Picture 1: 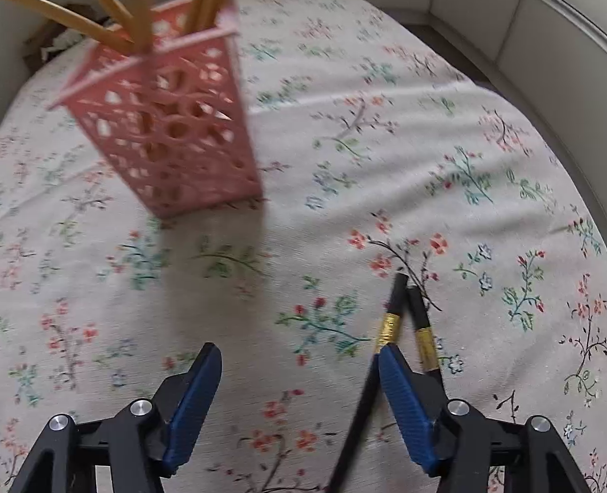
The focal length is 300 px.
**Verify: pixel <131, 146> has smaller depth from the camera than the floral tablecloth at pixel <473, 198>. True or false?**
true

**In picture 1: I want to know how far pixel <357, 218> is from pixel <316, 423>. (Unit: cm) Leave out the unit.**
10.8

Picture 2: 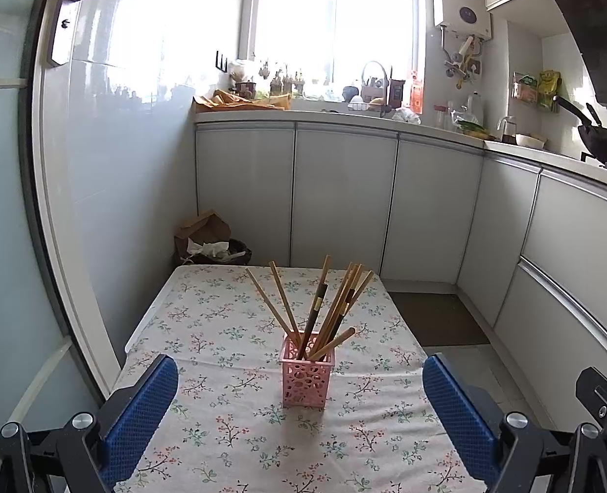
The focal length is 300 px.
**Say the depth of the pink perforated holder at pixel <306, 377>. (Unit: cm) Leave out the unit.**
39.6

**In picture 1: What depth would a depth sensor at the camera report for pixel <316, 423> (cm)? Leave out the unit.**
12.0

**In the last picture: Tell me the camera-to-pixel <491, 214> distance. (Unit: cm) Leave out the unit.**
104.6

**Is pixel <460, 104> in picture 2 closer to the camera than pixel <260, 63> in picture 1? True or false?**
false

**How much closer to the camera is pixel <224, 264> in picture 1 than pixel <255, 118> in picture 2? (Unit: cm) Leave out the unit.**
89.7

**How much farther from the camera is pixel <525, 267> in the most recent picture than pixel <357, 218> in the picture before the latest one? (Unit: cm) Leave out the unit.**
64.7

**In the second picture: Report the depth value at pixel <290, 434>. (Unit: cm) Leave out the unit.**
37.0

